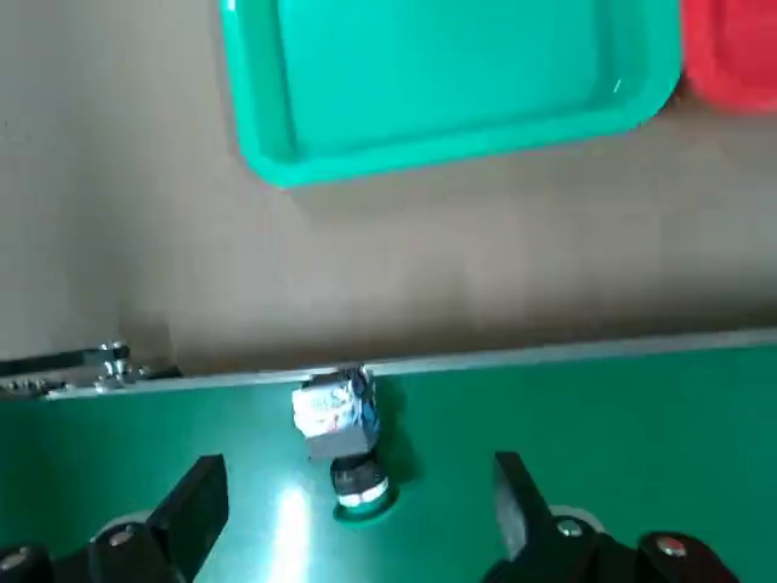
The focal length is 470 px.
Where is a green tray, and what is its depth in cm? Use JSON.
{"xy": [448, 74], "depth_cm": 30.4}
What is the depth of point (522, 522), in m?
0.106
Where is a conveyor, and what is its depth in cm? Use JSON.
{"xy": [546, 413], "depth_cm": 24.4}
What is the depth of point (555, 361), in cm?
23.9
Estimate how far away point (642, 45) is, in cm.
26.1
